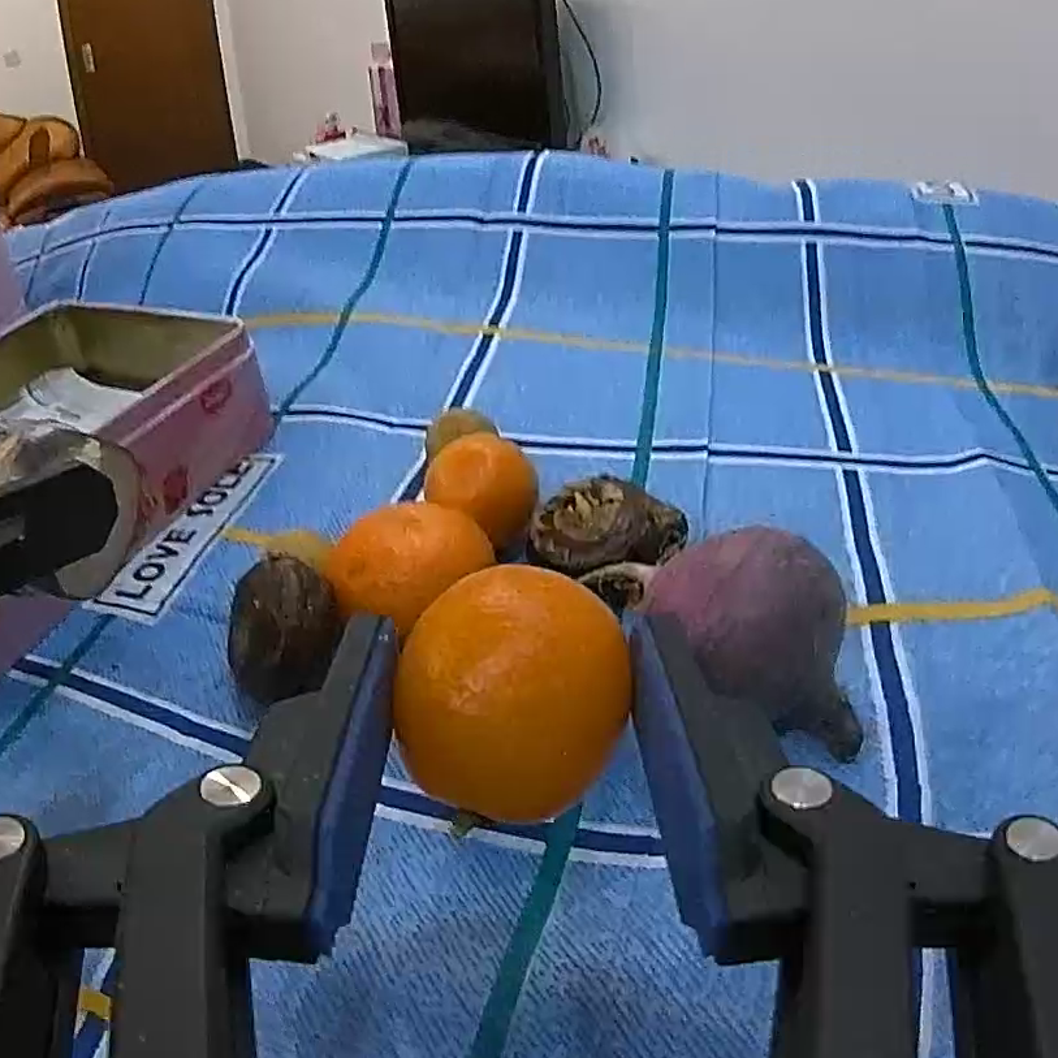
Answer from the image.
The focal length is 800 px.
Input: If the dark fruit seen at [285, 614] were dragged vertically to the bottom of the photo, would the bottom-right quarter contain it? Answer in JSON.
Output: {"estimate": "no"}
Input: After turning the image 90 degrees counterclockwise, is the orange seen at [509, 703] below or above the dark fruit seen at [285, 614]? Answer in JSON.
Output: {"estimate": "above"}
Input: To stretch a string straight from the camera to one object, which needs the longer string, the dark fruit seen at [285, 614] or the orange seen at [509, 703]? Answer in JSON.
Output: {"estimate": "the dark fruit"}
